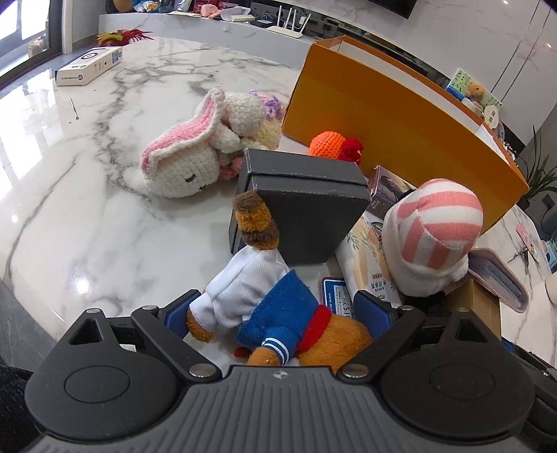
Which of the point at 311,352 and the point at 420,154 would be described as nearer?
the point at 311,352

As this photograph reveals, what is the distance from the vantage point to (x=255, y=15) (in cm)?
118.6

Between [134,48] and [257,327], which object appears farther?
[134,48]

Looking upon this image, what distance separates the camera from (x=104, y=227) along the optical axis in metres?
0.163

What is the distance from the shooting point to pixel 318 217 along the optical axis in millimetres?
152

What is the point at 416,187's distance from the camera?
0.857 ft

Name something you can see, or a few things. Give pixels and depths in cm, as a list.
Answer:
- bear plush [278,313]: 11.5 cm

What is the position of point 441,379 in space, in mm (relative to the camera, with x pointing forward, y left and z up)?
(49, -41, -37)

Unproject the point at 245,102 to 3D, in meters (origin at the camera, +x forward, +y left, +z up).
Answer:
(0.163, 0.024, 0.090)

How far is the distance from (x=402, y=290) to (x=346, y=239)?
0.199 ft

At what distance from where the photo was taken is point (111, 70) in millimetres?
310

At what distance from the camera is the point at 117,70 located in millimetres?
311

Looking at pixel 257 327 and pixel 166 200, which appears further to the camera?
pixel 166 200

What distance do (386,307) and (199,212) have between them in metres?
0.151

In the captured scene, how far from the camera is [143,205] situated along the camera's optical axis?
0.606 feet

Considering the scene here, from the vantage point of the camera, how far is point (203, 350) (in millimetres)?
139

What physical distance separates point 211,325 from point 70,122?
0.985ft

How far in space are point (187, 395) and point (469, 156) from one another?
0.944ft
